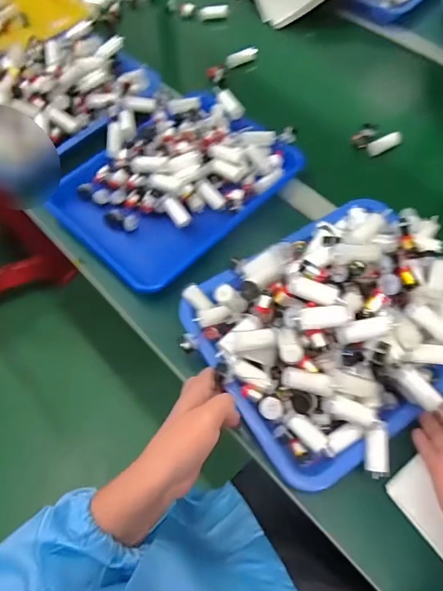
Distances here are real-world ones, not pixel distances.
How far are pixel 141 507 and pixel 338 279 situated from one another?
28.4 centimetres

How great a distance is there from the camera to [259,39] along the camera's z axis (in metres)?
0.886

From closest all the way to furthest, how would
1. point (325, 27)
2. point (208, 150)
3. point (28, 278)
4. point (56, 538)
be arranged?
point (56, 538) < point (208, 150) < point (325, 27) < point (28, 278)

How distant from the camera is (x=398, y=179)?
34.46 inches

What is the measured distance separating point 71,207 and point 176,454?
16.15 inches

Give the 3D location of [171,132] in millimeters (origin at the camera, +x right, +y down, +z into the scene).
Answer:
(-73, -236, 614)

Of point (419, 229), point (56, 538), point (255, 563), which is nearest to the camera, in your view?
point (56, 538)

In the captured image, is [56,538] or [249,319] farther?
[249,319]

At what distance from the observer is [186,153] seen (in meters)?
0.598

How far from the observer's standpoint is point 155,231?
0.636 m

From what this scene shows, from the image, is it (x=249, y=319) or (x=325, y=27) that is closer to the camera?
(x=249, y=319)

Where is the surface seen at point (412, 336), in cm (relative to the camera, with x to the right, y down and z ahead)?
(19.6, 4.3, 43.5)

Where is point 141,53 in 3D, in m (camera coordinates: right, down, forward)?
(-0.281, -0.848, 1.485)

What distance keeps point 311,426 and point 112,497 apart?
20.2cm

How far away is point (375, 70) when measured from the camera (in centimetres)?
87.9

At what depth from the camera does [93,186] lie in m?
0.649

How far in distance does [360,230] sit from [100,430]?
102.2 centimetres

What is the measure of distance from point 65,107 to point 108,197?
0.175 meters

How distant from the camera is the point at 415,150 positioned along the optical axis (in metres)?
0.882

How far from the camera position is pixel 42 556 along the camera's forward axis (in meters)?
0.327

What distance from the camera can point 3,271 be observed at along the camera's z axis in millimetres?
1460

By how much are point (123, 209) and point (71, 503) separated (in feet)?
1.307

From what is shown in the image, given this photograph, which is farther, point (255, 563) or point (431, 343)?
point (431, 343)
